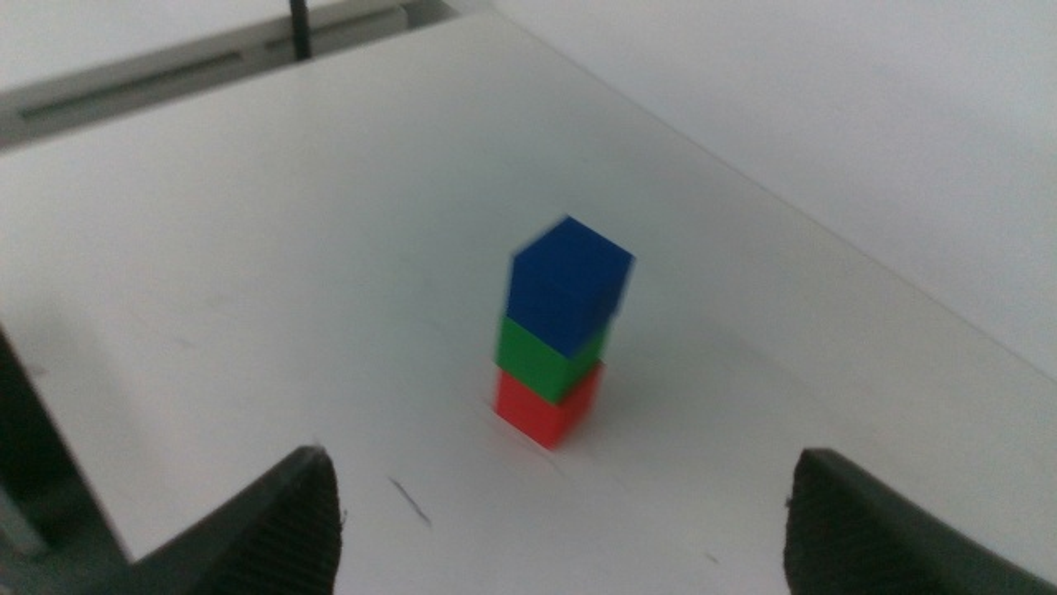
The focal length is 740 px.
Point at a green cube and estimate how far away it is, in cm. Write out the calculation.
Position in the image: (549, 372)
Edge pixels: (496, 358), (593, 365)
Size in pixels = √((593 - 496)² + (365 - 358)²) = 97 px
True size ≈ 6.2 cm
Distance from the camera = focal length · true size / size in pixels = 740 · 6.2 / 97 = 47.3 cm
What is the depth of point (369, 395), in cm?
50.5
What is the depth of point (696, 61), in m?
0.741
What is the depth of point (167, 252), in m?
0.574
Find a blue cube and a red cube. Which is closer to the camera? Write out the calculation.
Blue cube: at (570, 270), depth ≈ 41.2 cm
Red cube: at (545, 420), depth ≈ 47.9 cm
Comparison: 41.2 < 47.9
Closer: blue cube
